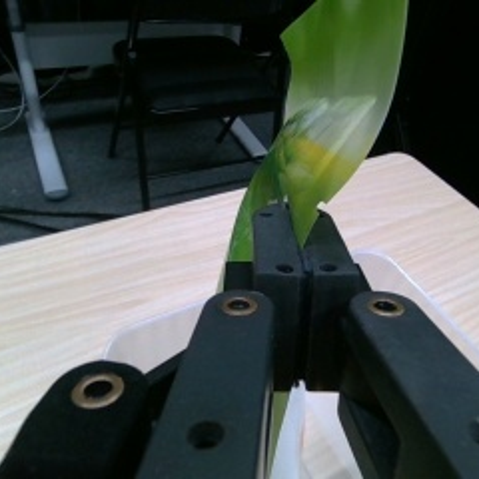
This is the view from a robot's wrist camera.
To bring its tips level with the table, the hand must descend twenty-six centimetres.
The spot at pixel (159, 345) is seven centimetres above the table.
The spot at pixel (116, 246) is zero centimetres above the table.
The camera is thirty-four centimetres above the table.
